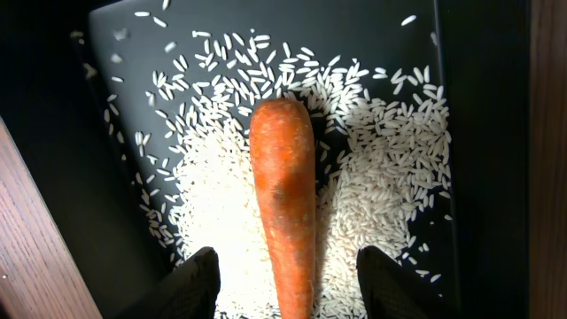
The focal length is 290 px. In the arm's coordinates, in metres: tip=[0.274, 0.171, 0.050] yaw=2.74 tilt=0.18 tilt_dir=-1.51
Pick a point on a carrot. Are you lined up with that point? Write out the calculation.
Carrot: pixel (282, 149)
Going straight down, the gripper lands at: (290, 214)
Offset right in the picture ≈ -0.004 m
Offset up in the picture ≈ 0.030 m
Picture right, in the arm's axes = (cos(yaw), sin(yaw)) = (cos(2.74), sin(2.74)) = (-0.920, 0.391)
Picture up, in the arm's axes = (-sin(yaw), cos(yaw)) = (-0.391, -0.920)
Move = offset right · picture right + offset up · picture up = -0.004 · (-0.920, 0.391) + 0.030 · (-0.391, -0.920) = (-0.008, -0.029) m
New position = tip + move = (0.274, 0.171) + (-0.008, -0.029) = (0.266, 0.142) m
Length of the move = √((-0.008)² + (-0.029)²) = 0.030 m
Lined up (within 0.02 m)? 0.030 ≥ 0.02, so no
